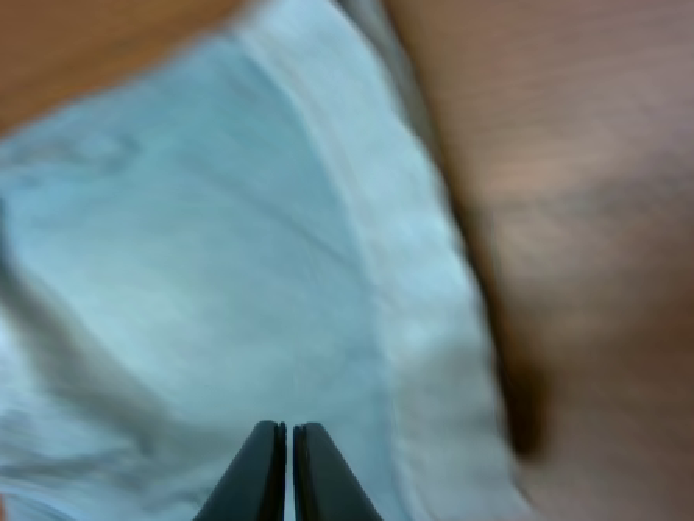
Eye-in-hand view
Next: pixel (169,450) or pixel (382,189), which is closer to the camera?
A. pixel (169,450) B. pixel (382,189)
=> B
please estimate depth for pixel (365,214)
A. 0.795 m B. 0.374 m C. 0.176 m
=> C
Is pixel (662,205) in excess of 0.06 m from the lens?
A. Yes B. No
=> A
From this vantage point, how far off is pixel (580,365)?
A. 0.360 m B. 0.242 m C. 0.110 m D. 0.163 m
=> D
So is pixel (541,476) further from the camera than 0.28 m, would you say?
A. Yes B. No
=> B
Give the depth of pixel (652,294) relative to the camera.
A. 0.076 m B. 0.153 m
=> B
